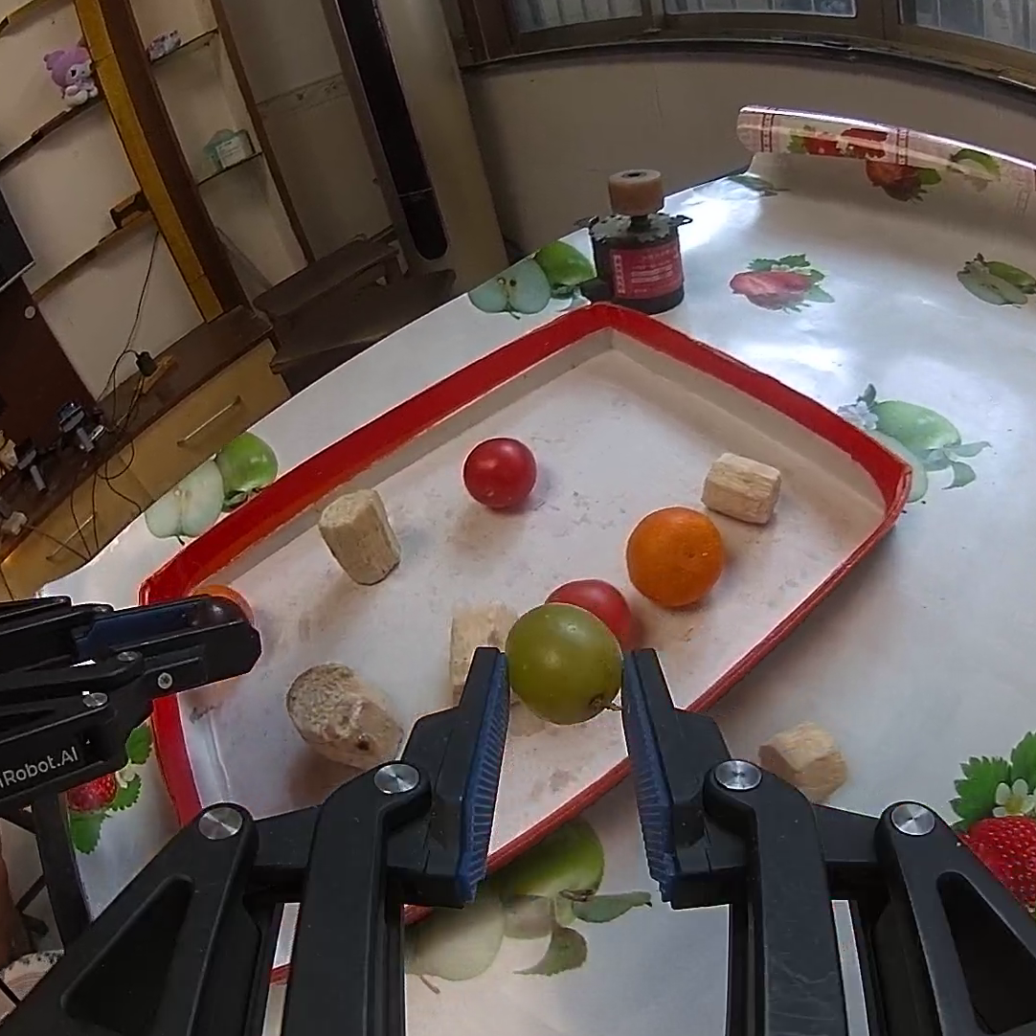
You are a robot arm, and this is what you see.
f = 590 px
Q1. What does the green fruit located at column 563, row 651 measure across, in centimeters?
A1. It's about 3 centimeters across.

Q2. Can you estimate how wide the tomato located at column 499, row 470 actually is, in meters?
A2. About 0.03 meters.

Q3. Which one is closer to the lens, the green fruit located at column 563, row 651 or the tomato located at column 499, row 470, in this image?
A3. The green fruit, by the look of it.

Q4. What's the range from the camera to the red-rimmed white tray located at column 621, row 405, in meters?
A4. The camera is 0.30 meters from the red-rimmed white tray located at column 621, row 405.

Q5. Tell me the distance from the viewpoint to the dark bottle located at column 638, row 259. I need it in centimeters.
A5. 34 centimeters from the camera.

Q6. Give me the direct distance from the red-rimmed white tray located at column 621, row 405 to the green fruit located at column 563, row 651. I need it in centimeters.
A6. Straight line: 20 centimeters.

